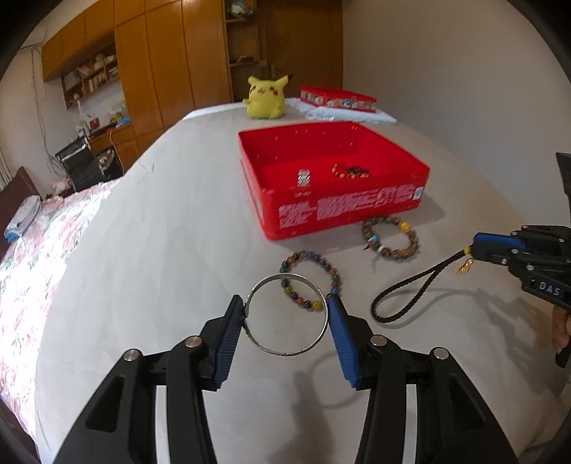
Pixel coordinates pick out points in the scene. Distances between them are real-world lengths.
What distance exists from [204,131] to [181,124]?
24.4cm

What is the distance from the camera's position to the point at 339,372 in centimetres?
14.9

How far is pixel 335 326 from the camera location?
0.10 metres

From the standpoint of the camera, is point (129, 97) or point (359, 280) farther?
point (129, 97)

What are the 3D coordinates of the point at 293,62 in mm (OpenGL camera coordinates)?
(99, 2129, -1931)

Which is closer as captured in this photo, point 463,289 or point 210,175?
point 463,289

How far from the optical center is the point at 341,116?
2.085 feet

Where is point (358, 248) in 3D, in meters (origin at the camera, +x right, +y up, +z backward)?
(0.084, -0.007, -0.241)

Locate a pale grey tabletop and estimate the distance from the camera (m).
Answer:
(161, 250), 0.248 m

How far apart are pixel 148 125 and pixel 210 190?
7.094 feet

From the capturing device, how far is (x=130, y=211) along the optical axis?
31.5 cm

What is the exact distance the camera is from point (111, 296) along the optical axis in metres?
0.20

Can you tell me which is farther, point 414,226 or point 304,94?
point 304,94

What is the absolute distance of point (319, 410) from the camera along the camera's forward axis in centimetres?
12.7

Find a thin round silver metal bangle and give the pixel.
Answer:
(287,353)

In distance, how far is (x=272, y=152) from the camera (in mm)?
399

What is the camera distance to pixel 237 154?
43.5 centimetres

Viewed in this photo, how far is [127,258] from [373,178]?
0.33m

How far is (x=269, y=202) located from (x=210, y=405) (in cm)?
19.4
